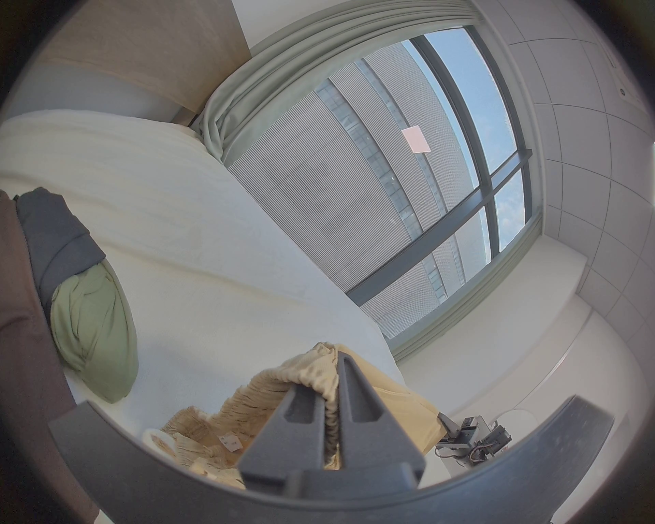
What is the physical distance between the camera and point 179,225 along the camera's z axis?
29.6 cm

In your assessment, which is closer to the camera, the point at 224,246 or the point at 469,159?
the point at 224,246

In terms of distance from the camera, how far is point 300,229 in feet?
3.784

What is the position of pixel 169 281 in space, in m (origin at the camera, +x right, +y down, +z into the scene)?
(-0.242, 0.029, 0.215)

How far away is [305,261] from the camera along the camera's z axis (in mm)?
940

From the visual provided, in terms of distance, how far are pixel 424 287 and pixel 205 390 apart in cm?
167.8

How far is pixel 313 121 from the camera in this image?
2.780 ft

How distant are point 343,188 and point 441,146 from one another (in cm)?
85.1

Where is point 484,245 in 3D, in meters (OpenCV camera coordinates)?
(1.614, -0.177, 1.445)

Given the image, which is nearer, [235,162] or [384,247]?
[235,162]

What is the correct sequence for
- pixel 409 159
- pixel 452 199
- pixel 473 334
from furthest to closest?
pixel 473 334
pixel 452 199
pixel 409 159

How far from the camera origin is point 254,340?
30.0 centimetres

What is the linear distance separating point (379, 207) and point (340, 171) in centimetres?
38.1

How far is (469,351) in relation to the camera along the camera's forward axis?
4.723ft

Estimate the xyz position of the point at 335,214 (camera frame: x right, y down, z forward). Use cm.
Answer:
(5.6, -31.7, 115.7)

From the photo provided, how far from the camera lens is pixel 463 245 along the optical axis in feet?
4.496

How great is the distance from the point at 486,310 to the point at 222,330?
240.3 cm

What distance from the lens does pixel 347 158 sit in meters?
0.990

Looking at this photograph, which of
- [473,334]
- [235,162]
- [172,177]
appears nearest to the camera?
[172,177]

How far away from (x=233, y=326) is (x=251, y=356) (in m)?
0.062

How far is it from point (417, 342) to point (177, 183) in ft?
7.013

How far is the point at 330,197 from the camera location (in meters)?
1.095

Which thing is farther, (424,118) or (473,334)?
(473,334)
